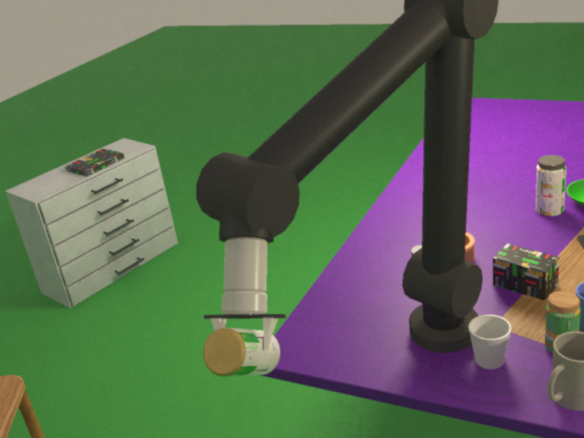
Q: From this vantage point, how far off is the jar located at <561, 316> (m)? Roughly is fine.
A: 1.3
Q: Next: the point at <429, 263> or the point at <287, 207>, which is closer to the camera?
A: point at <287, 207>
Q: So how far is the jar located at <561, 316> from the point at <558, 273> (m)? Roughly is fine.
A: 0.3
